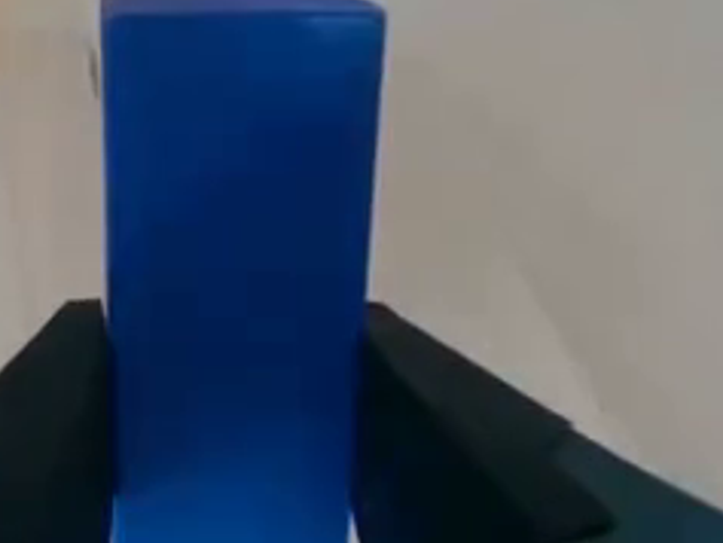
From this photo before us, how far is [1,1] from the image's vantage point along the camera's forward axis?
0.392 meters

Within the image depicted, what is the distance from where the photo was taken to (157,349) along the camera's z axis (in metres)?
0.093

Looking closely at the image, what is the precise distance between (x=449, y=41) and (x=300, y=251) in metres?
0.234

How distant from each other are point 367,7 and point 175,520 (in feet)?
0.174

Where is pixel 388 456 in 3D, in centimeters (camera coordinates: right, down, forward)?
(0.2, 1.6, 9.2)

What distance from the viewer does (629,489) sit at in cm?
7.2

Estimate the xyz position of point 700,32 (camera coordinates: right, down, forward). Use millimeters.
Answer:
(91, -67, 292)

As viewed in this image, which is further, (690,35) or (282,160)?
(690,35)

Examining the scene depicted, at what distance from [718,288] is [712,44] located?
74mm

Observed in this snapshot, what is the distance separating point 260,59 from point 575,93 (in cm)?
22.0

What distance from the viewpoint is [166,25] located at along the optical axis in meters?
0.083

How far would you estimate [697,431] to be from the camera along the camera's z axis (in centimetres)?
24.3

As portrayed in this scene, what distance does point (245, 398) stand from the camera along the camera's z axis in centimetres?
9.7

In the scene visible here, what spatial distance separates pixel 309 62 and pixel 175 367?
32 millimetres

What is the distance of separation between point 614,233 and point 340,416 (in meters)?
0.184

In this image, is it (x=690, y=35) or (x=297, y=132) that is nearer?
(x=297, y=132)

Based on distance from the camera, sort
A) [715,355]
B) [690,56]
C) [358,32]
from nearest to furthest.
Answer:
[358,32] < [715,355] < [690,56]

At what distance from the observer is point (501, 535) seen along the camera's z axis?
0.239ft

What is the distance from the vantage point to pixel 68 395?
0.076 metres

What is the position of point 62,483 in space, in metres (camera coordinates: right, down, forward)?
(-0.020, 0.015, 0.066)

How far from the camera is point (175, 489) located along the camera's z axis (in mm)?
98

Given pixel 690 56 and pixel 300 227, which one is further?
pixel 690 56

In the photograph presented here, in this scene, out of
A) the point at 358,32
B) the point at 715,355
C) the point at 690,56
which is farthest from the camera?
the point at 690,56
